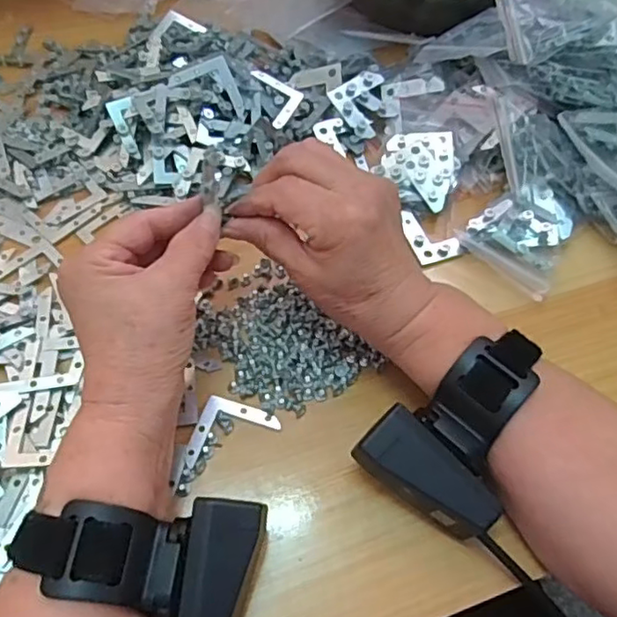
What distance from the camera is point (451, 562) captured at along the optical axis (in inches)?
12.10

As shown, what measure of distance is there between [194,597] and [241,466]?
7.8cm

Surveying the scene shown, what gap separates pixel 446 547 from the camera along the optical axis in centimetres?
31.1

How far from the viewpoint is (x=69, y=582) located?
0.787 ft

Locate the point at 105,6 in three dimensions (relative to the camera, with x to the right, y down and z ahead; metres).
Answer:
(-0.178, -0.264, 0.526)

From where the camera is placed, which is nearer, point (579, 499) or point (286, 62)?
point (579, 499)

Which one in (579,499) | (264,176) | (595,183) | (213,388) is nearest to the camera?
(579,499)

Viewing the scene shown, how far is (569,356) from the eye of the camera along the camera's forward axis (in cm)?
37.3

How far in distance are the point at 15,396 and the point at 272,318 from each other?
147mm

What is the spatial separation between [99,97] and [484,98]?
0.912 ft

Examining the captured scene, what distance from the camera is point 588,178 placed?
16.27 inches

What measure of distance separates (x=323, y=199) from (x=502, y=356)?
0.375 feet

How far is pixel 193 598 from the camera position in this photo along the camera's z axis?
0.260 metres

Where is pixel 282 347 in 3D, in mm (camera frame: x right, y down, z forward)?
(-15, 22, 359)

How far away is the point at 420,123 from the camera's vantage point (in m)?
0.448

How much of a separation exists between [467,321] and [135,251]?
169 mm

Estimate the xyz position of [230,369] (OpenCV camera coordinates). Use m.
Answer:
(-0.045, 0.034, 0.352)

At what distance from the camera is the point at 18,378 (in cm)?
34.0

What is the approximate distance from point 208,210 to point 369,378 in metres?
0.132

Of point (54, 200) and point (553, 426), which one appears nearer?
point (553, 426)

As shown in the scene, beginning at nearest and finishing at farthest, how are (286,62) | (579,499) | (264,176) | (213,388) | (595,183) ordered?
1. (579,499)
2. (264,176)
3. (213,388)
4. (595,183)
5. (286,62)

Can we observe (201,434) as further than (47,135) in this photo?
No

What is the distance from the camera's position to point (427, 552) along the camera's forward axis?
311 mm
